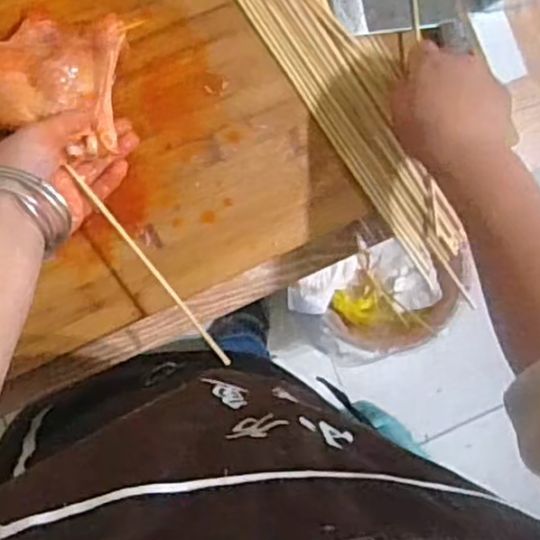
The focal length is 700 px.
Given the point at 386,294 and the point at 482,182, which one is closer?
the point at 482,182

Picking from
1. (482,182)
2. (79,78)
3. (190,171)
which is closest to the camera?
(482,182)

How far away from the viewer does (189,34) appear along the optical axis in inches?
20.37

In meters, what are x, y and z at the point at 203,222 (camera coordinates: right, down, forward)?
(-0.052, -0.037, 0.533)

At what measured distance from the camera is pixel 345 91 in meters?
0.539

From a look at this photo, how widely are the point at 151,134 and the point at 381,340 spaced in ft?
2.234

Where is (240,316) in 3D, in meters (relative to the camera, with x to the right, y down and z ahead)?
(-0.055, 0.082, 1.260)

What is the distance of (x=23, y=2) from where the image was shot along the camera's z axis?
0.496 metres

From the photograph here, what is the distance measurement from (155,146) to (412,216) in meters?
0.208

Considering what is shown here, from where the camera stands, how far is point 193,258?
52.5 cm

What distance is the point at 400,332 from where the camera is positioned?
3.676ft

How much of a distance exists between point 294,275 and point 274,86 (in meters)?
0.155

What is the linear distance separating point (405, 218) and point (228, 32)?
0.200 m

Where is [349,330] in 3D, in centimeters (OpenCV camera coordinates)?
(12.3, 9.4, 111.1)

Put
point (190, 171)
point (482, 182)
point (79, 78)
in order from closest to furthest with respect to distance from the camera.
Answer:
point (482, 182) < point (79, 78) < point (190, 171)

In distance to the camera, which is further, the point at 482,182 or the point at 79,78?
the point at 79,78

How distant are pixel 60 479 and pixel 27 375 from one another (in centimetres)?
27.0

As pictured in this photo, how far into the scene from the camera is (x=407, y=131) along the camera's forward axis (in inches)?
18.53

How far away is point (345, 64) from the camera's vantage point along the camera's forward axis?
0.535 m

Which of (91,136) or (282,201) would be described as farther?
(282,201)

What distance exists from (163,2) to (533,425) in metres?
0.383

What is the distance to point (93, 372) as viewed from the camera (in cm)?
54.9

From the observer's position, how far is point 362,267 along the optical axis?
3.763 feet
